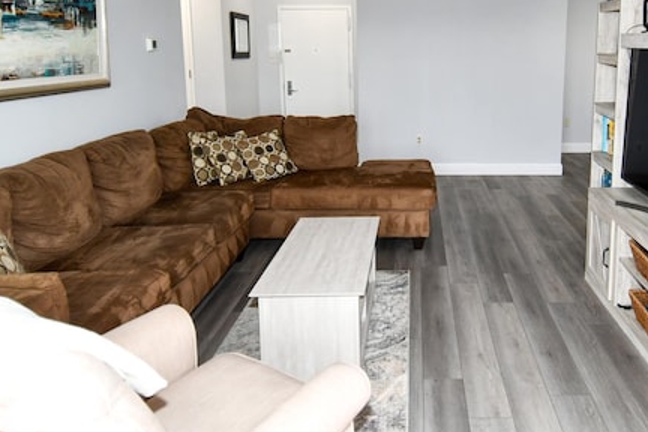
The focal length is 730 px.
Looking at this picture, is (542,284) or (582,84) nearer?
(542,284)

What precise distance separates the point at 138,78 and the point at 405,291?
95.3 inches

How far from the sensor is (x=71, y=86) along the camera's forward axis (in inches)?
161

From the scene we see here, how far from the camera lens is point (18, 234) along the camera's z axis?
10.8ft

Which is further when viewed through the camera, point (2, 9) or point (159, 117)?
point (159, 117)

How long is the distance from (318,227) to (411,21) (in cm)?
426

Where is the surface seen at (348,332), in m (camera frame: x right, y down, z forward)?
(0.10, 0.46, 2.95)

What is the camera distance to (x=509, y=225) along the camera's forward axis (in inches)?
226

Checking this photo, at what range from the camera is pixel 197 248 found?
3695mm

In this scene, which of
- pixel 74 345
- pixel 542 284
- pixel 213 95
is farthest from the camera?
pixel 213 95

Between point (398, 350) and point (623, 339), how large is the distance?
1.08 meters

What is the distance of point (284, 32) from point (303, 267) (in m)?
6.64

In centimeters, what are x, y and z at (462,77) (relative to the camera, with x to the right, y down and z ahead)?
(146, -146, 770)

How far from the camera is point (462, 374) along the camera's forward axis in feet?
10.5

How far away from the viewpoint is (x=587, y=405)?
2.91 meters

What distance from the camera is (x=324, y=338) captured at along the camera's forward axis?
297 cm

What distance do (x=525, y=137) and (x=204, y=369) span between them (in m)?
6.23

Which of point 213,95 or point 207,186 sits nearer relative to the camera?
point 207,186

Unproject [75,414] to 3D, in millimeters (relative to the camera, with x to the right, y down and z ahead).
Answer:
(-430, 344, 1283)

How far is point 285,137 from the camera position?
570cm

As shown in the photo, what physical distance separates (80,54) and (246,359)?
2623mm

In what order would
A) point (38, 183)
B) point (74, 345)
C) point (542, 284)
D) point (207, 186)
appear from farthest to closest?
point (207, 186) → point (542, 284) → point (38, 183) → point (74, 345)

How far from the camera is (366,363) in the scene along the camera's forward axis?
3278 mm
